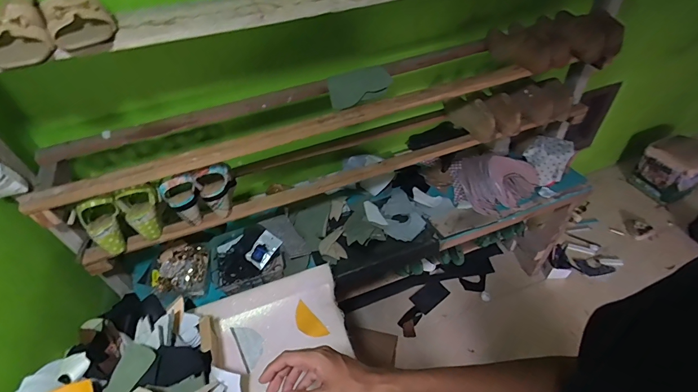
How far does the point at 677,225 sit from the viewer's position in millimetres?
1703

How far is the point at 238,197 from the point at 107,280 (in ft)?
1.578

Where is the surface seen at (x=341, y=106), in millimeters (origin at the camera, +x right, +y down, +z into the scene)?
(-23, -270, 1093)

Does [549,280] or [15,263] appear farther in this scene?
[549,280]

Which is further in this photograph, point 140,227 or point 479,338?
point 479,338

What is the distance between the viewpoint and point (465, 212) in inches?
46.88

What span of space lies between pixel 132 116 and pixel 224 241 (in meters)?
0.458

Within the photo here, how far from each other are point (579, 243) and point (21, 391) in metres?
2.048

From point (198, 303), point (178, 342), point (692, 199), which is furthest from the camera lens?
point (692, 199)

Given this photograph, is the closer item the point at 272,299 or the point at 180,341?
the point at 180,341

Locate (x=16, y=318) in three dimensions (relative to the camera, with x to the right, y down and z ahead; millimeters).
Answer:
(-658, 243, 717)

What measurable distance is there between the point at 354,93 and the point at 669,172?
167.7 centimetres

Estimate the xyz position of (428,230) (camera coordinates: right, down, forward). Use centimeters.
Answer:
(25.5, 10.9, 115.7)

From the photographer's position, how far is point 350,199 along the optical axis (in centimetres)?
125.2

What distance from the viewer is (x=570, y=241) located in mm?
1789

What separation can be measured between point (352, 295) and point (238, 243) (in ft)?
1.877

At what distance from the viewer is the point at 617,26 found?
816 mm

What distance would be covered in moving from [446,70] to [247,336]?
110.9cm

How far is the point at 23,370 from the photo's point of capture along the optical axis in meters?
0.688

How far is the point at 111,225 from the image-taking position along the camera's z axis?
808mm

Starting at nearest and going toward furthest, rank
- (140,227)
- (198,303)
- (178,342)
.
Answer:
(178,342), (140,227), (198,303)

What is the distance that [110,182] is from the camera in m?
0.753

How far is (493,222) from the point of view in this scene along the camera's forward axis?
116.1 cm
